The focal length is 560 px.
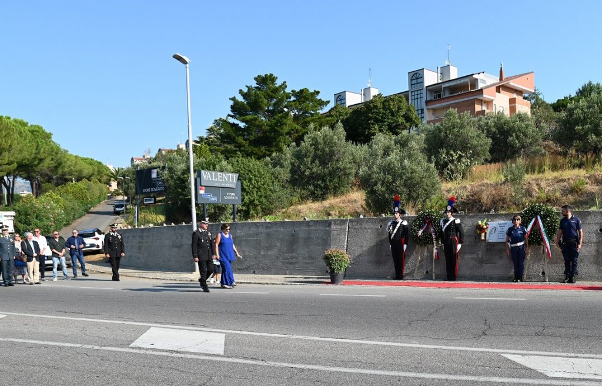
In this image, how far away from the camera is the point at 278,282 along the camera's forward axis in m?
16.8

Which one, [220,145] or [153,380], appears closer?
[153,380]

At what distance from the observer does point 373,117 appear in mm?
61750

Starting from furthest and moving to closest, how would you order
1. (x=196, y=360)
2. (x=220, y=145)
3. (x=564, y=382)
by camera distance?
1. (x=220, y=145)
2. (x=196, y=360)
3. (x=564, y=382)

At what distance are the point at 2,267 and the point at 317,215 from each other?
486 inches

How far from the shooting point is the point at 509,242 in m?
14.2

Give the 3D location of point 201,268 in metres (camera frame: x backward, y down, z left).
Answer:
(-13.91, 1.89, 2.49)

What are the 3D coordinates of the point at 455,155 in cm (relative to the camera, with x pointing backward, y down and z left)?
(-2664, -181, -738)

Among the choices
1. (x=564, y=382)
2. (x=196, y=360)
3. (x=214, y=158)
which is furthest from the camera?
(x=214, y=158)

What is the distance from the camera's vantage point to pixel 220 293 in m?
13.3

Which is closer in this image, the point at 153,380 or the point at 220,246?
the point at 153,380

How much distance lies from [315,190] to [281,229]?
460 inches

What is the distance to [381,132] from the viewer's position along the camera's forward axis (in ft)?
197

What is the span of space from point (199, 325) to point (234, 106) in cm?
4794

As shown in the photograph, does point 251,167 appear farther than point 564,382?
Yes

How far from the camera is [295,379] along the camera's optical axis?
221 inches

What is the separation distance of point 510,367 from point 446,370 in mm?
688

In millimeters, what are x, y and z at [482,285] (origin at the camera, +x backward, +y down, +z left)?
(-13984, 2308, -4550)

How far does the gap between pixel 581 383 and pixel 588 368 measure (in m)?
0.58

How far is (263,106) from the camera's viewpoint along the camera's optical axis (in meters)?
54.8

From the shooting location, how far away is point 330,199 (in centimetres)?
2889

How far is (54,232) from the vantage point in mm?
21078

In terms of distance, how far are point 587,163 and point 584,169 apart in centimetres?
125
